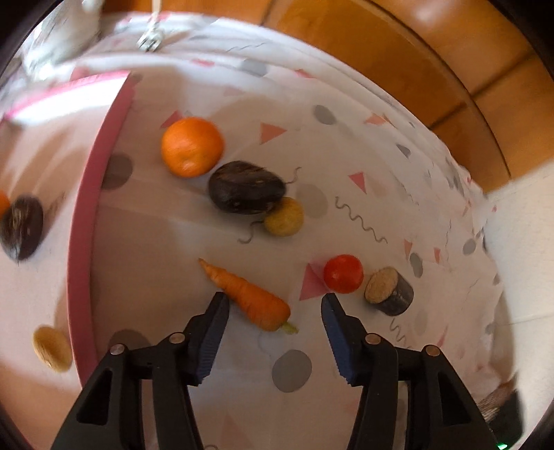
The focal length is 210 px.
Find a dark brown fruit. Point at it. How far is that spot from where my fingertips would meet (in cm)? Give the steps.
Where the fingertips would meet: at (274, 296), depth ≈ 13.1 cm
Dark brown fruit: at (241, 188), depth ≈ 11.4 cm
Forward = object depth - fingertip depth = 11.4 - 13.1 = -1.7 cm
Right of the fingertips ≈ -1.8 cm
Down from the fingertips ≈ -6.4 cm
Straight-line distance = √(forward² + right² + down²) = √((-1.7)² + (-1.8)² + (-6.4)²) = 6.9 cm
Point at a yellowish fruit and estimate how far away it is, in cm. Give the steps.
Position in the image: (285, 219)
Edge pixels: (272, 234), (300, 203)
Size in the image = √((300 - 272)² + (234 - 203)²) = 42 px
Physical size ≈ 2.7 cm
Depth = focal length × physical size / size in the image = 210 × 2.7 / 42 = 13.5 cm
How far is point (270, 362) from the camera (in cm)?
12.2
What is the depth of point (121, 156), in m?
0.117
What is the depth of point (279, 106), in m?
0.188
